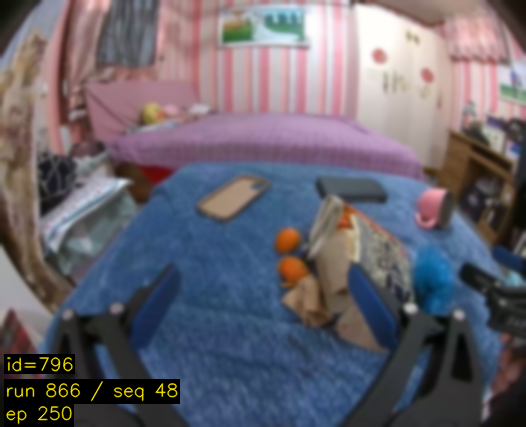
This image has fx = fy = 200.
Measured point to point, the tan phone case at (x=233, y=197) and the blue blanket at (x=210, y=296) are 21 centimetres apart.
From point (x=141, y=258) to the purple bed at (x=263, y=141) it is 89 centimetres.
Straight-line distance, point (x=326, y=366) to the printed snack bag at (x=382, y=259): 12 centimetres.
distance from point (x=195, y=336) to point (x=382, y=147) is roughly 116 centimetres
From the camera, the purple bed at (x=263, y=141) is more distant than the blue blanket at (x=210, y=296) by 80 centimetres.
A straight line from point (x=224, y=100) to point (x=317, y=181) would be 280 centimetres long.
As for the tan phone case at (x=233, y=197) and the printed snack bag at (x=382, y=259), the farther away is the tan phone case.
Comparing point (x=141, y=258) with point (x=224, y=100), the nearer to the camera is point (x=141, y=258).
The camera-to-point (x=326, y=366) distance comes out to 13 centimetres.
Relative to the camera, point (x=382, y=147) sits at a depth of 94 centimetres.
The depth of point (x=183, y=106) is 227 centimetres.
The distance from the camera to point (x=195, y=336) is 15 centimetres.
